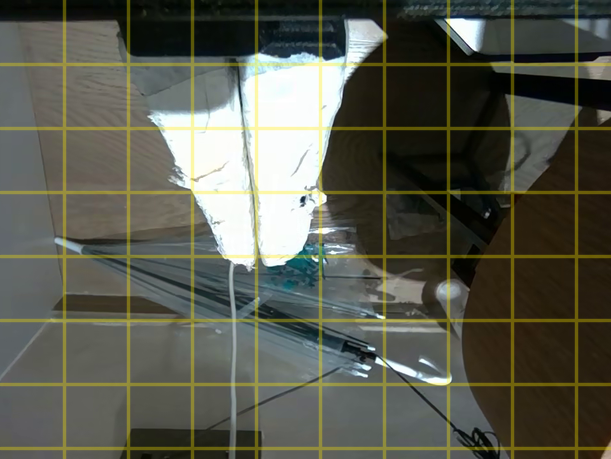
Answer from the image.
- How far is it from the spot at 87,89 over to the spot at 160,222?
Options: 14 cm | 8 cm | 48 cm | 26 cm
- 26 cm
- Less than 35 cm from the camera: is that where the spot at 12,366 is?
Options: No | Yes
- No
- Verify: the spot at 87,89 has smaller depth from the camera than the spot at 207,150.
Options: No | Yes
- No
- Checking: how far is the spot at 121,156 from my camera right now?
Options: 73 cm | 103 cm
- 73 cm
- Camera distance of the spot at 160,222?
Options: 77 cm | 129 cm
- 77 cm
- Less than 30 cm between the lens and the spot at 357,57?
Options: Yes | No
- No
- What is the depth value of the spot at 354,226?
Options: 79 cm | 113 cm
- 79 cm
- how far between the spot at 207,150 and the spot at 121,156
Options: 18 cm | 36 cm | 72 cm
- 72 cm
